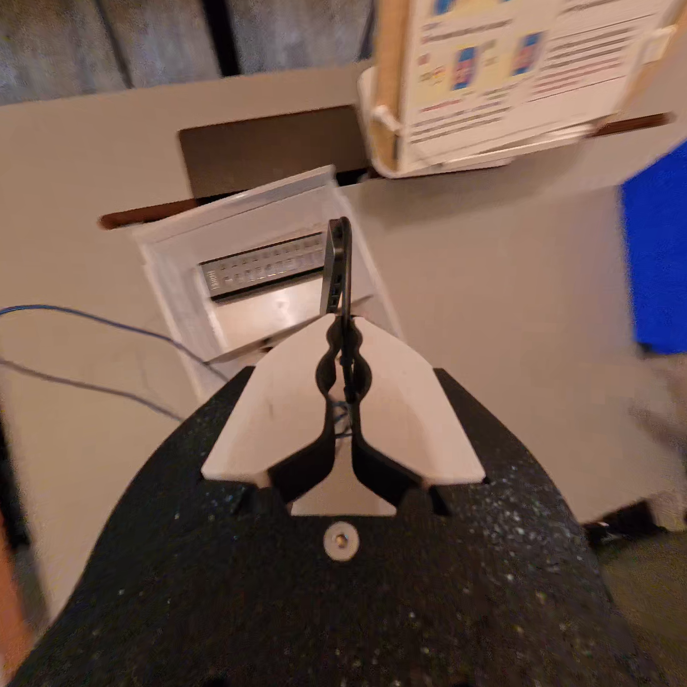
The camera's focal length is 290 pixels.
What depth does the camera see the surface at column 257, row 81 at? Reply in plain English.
The estimated depth of the surface at column 257, row 81 from the camera is 40.3 cm.
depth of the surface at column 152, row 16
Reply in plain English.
The camera sees the surface at column 152, row 16 at a depth of 110.4 cm.
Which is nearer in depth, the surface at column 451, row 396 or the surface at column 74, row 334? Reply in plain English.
In this photo, of the surface at column 451, row 396 and the surface at column 74, row 334, the one closer to the camera is the surface at column 451, row 396.
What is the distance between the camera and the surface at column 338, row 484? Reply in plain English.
Looking through the camera, the surface at column 338, row 484 is about 39.3 cm away.
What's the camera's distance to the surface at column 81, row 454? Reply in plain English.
In this image, the depth of the surface at column 81, row 454 is roughly 35.2 cm.
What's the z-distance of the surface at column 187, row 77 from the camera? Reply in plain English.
The surface at column 187, row 77 is at a depth of 110.7 cm.
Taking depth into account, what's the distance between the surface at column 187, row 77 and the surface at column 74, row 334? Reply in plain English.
Between the surface at column 187, row 77 and the surface at column 74, row 334, the distance is 128.4 cm.
